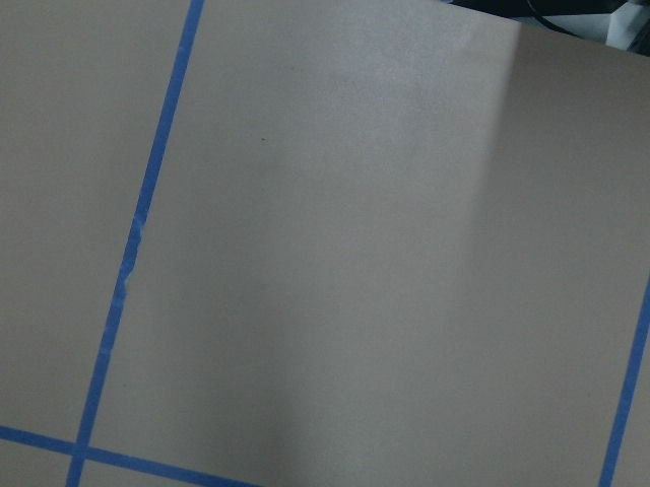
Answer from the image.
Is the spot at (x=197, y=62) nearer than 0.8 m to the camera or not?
yes
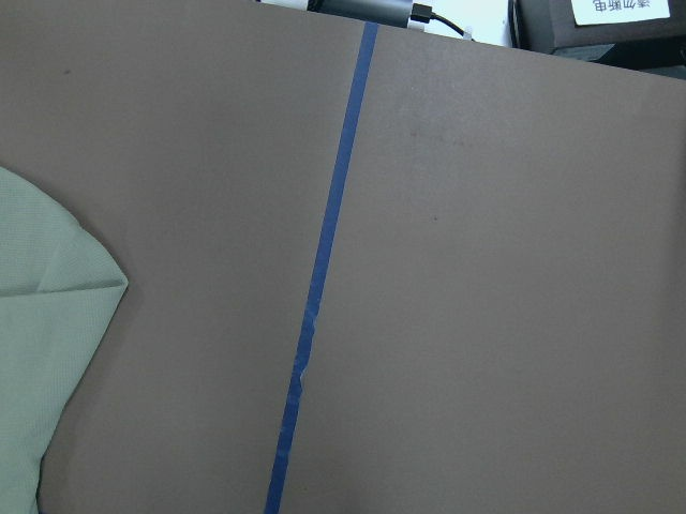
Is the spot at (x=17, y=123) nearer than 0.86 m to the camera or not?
yes
